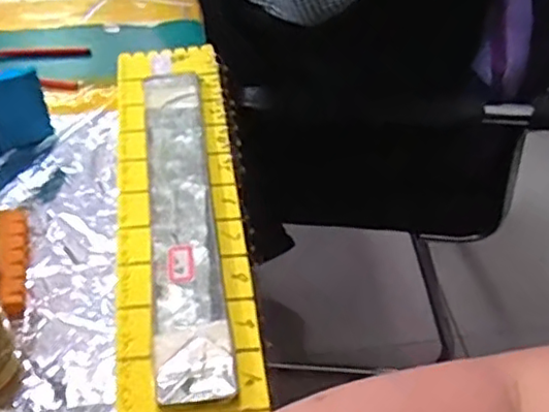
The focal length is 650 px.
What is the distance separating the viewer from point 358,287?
4.306ft

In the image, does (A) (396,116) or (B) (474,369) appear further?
(A) (396,116)

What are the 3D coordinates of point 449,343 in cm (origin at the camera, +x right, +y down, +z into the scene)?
(29.9, 23.5, 111.8)

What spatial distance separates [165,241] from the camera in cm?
40.9

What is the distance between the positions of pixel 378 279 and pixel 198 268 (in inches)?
37.09

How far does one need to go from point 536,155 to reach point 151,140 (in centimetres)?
93.8

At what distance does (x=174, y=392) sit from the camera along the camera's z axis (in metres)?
0.336

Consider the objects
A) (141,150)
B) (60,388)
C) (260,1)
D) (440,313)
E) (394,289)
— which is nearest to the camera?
(60,388)

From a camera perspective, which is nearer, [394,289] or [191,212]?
[191,212]

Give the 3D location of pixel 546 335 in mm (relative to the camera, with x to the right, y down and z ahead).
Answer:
(526, 250, 1265)

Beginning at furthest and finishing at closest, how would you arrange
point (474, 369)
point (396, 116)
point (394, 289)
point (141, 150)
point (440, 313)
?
1. point (394, 289)
2. point (440, 313)
3. point (396, 116)
4. point (141, 150)
5. point (474, 369)

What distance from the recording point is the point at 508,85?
0.717 meters

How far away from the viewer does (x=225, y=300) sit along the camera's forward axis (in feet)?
1.257

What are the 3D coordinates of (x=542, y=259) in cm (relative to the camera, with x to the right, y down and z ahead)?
(50.5, 10.1, 123.9)

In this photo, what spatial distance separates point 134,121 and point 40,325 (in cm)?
17.1

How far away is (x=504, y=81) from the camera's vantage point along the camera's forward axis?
0.713 meters

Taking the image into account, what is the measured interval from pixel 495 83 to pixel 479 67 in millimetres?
28

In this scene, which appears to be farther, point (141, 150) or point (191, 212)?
point (141, 150)

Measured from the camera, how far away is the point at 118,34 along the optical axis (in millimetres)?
626

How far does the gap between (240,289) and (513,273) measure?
3.231ft

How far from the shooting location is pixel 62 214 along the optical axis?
46.8cm

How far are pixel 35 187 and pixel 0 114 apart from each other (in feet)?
0.197

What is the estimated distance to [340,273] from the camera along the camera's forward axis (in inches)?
51.21
